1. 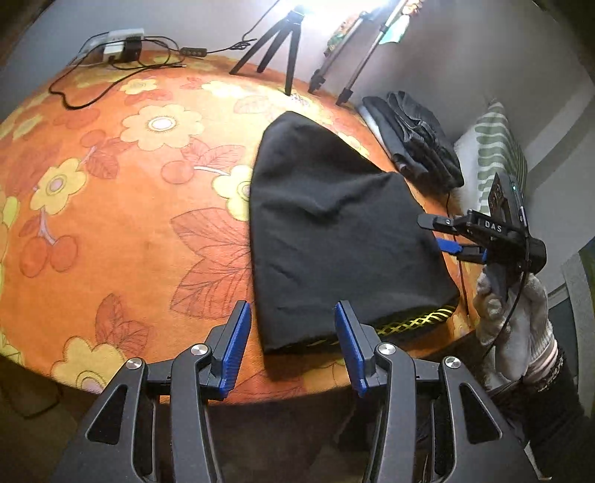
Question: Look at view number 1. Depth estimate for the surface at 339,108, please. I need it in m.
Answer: 0.47 metres

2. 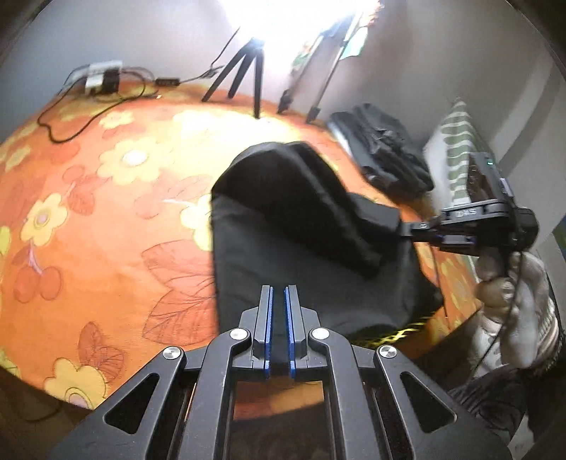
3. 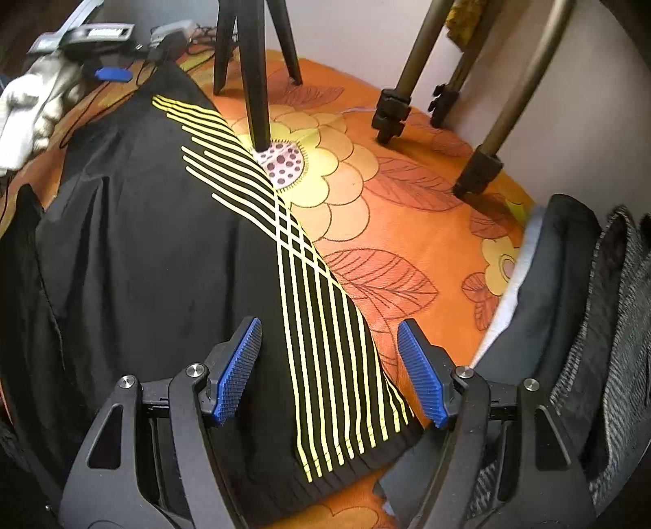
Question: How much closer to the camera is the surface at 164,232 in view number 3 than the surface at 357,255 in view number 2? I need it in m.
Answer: 0.06 metres

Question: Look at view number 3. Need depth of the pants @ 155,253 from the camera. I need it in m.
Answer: 0.13 metres

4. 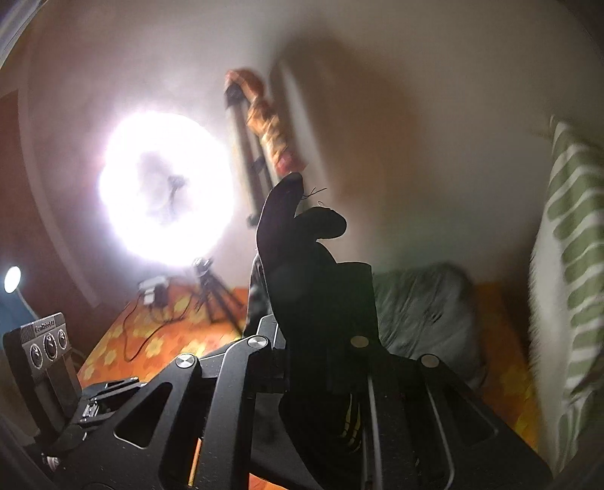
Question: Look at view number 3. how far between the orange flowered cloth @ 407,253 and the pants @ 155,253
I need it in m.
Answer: 0.16 metres

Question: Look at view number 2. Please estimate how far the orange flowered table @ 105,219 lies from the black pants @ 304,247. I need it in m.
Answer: 0.19 metres

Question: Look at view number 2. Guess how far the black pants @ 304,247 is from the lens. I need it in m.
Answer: 0.21 metres

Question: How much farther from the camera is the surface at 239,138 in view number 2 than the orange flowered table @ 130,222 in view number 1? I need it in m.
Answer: 0.18 metres

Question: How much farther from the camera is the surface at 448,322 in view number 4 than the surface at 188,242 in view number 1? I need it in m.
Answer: 0.13 metres

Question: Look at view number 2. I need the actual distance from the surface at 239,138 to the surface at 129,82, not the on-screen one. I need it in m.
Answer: 0.39 metres

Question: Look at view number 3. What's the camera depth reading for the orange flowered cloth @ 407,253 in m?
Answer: 0.16 metres

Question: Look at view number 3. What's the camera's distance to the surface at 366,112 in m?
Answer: 0.22 metres

